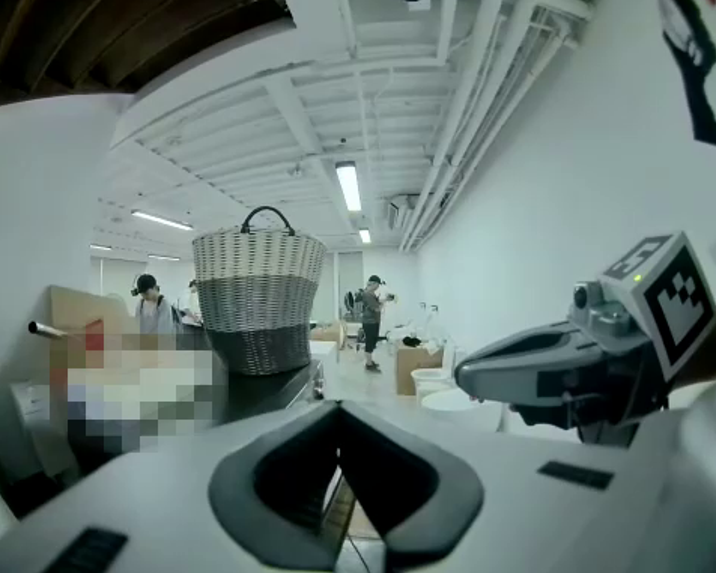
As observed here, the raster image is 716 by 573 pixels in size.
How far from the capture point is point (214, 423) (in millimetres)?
324

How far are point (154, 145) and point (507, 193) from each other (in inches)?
132.87

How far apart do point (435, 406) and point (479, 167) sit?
224.6 cm

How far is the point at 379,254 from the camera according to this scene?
471.0cm

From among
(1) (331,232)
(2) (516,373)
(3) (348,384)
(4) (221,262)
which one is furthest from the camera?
(1) (331,232)

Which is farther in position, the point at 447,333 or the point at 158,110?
the point at 447,333

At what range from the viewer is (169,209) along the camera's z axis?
10.032 ft

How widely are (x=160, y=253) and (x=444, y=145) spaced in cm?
556.3

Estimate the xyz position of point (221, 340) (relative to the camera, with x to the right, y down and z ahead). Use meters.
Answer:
(-0.384, 0.156, 0.565)

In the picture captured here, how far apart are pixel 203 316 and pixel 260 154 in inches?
90.39

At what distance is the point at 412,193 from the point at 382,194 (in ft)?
1.497

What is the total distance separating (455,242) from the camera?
295.8 centimetres

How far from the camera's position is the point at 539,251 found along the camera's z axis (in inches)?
50.58

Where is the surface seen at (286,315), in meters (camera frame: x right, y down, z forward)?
(-0.205, 0.083, 0.628)

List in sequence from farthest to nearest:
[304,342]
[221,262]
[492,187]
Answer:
1. [492,187]
2. [304,342]
3. [221,262]

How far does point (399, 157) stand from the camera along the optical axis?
92.84 inches

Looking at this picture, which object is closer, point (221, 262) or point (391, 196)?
point (221, 262)

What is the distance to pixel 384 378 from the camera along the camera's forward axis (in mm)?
3268

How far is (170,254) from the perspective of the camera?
13.131 ft

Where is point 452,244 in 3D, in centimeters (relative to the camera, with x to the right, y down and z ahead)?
(132.3, -58.8, 308.2)

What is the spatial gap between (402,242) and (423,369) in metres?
2.665

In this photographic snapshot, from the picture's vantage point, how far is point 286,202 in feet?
11.354

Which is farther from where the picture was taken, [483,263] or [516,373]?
[483,263]
